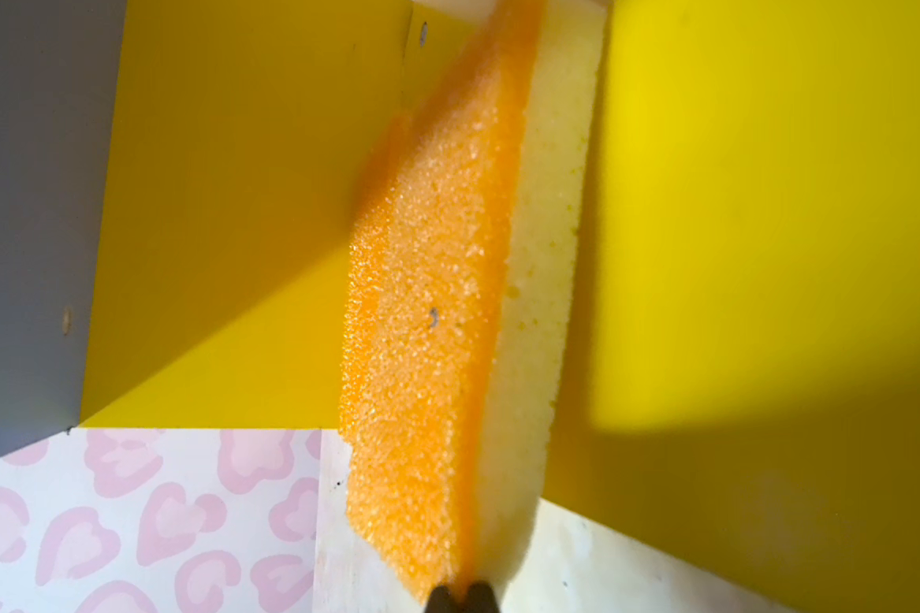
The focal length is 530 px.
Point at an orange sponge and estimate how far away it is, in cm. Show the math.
Location: (465, 235)
Edges: (421, 599), (492, 15)
Apparent span = sqrt((492 - 421)**2 + (599 - 15)**2) = 588 px
Actual span ~ 11.3 cm
Depth = focal length * actual span / apparent span = 530 * 11.3 / 588 = 10.2 cm
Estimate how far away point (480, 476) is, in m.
0.092
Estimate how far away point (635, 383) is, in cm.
9.6
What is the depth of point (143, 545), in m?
0.497
